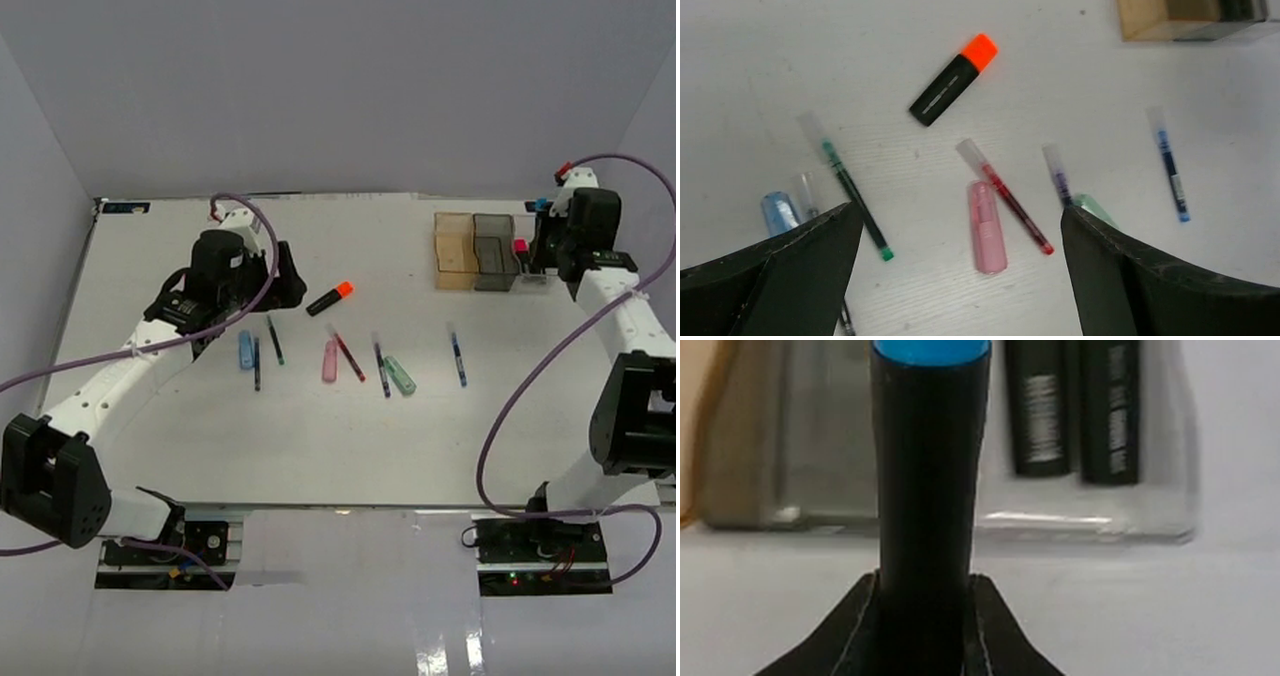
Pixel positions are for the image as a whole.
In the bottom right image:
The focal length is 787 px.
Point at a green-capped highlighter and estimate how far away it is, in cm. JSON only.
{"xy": [1108, 352], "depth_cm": 29.8}
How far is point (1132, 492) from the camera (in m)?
0.31
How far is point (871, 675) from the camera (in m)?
0.11
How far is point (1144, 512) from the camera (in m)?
0.31
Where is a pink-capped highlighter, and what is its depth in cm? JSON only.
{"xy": [1032, 352], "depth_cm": 30.1}
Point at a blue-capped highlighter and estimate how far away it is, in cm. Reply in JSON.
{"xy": [931, 352], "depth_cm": 9.7}
